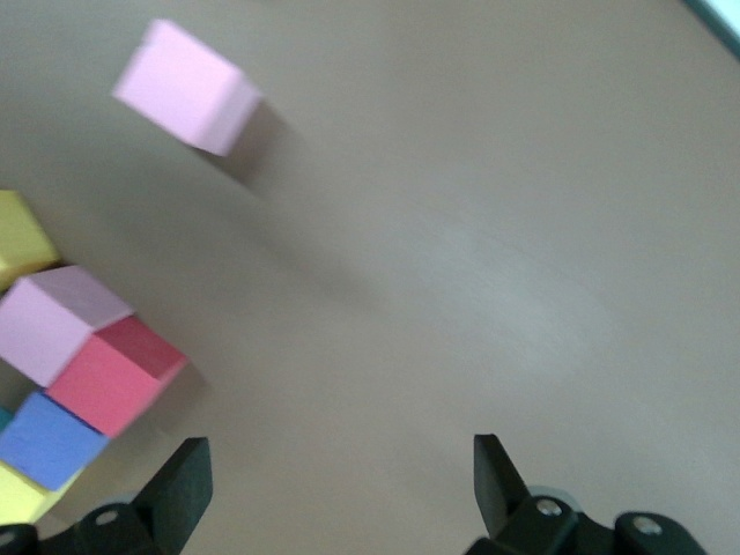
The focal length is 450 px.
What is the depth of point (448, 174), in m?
0.371
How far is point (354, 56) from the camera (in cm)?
35.6
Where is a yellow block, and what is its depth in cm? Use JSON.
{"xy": [27, 249], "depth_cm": 34.5}
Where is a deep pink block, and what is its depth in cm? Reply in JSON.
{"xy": [124, 367], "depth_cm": 32.6}
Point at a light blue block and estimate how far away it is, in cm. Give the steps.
Position in the image: (47, 444)
Endpoints: (28, 477), (71, 413)
Apparent size = √((71 - 28)² + (477 - 413)²) = 77 px
True size ≈ 6.0 cm
Distance = focal length · true size / apparent size = 450 · 6.0 / 77 = 35.1 cm
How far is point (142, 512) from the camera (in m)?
0.111
